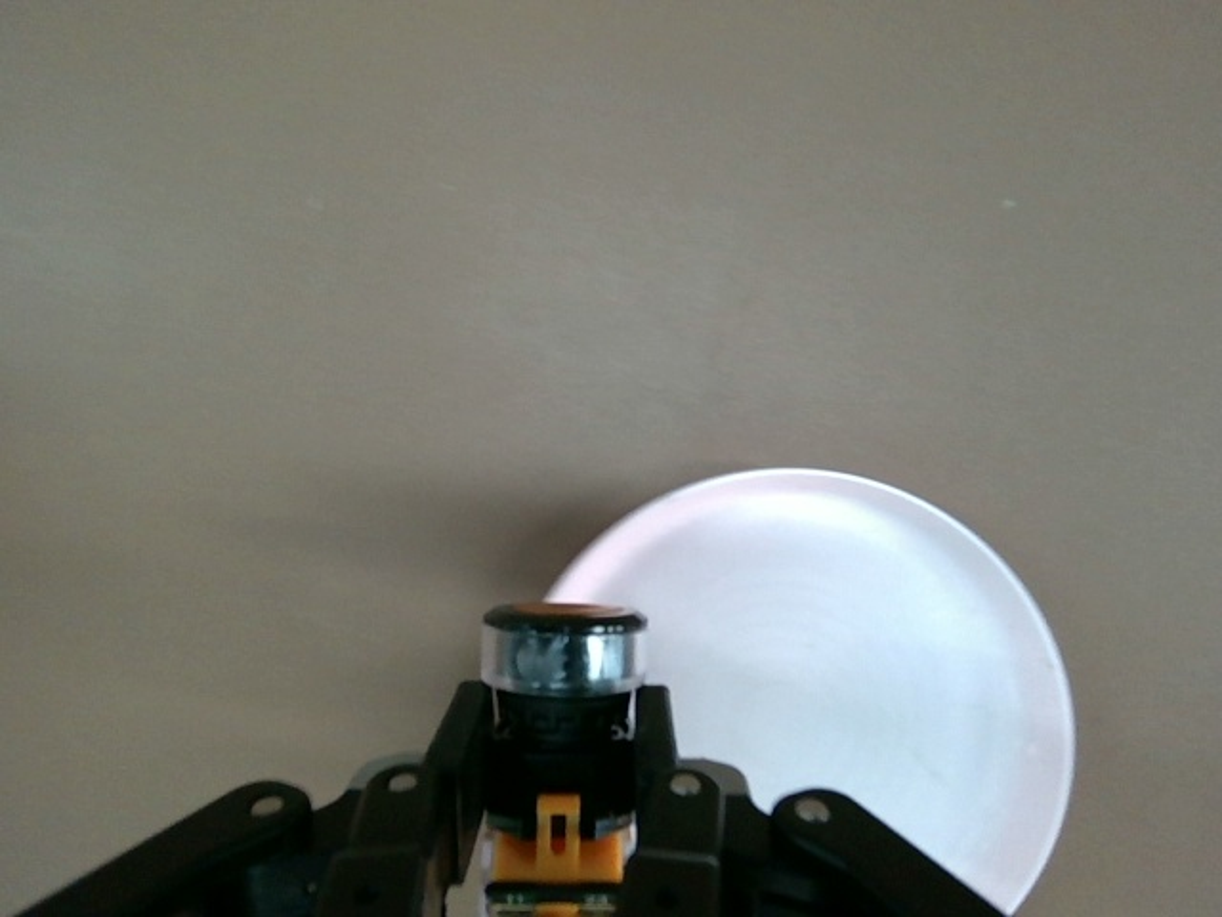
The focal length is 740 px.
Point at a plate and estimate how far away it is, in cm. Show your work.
Position in the image: (846, 644)
Edge pixels: (590, 546), (1071, 751)
Size in pixels = √((1071 - 590)² + (751 - 546)²) = 523 px
Physical size ≈ 16.8 cm
Depth = focal length · physical size / size in pixels = 740 · 16.8 / 523 = 23.8 cm
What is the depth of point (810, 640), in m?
0.25
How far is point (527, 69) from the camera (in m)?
0.26
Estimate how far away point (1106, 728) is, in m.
0.26
